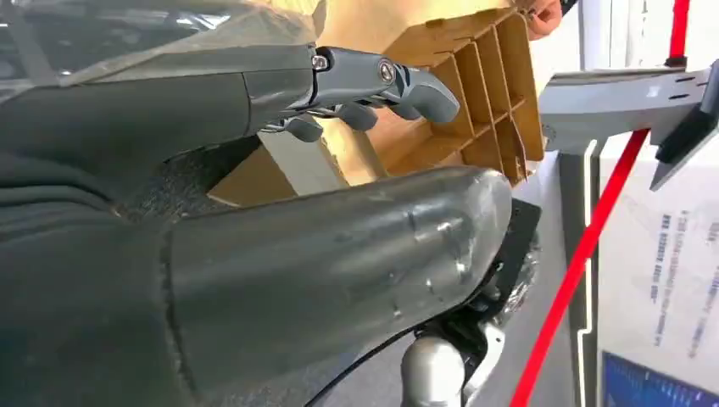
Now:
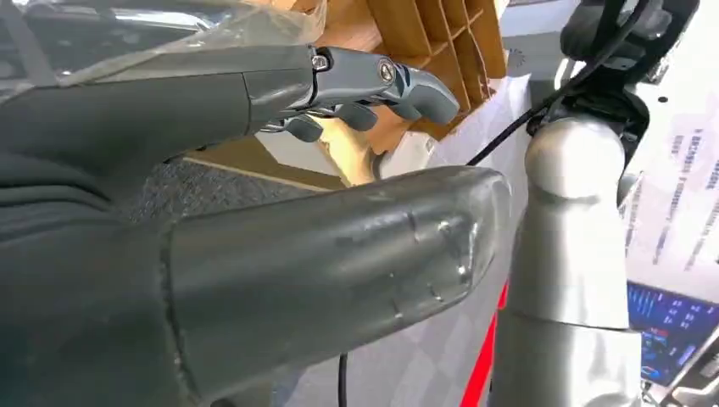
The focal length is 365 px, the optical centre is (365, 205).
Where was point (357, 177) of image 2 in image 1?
hidden
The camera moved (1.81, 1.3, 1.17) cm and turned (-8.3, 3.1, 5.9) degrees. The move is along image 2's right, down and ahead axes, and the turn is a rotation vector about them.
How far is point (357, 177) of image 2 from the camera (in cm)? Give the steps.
Match in image 1: hidden, so can't triangulate
Depth ≈ 44.3 cm
